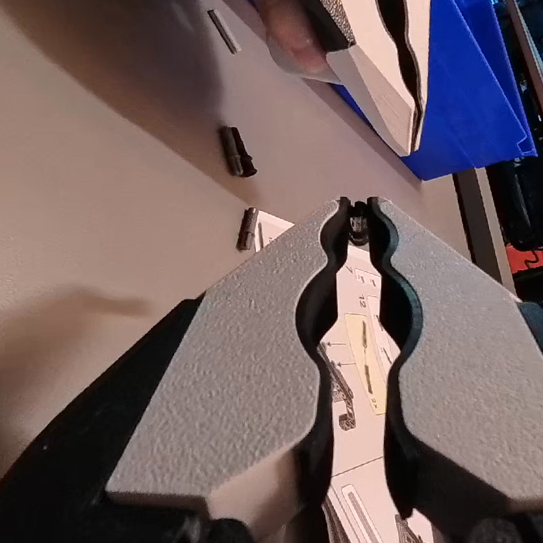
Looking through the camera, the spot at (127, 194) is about 8 in away.
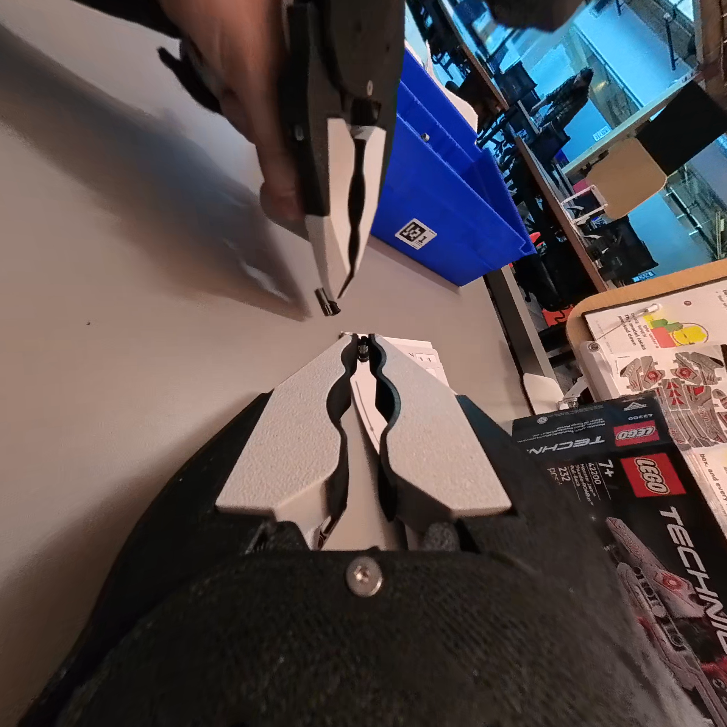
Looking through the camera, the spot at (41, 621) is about 4 in away.
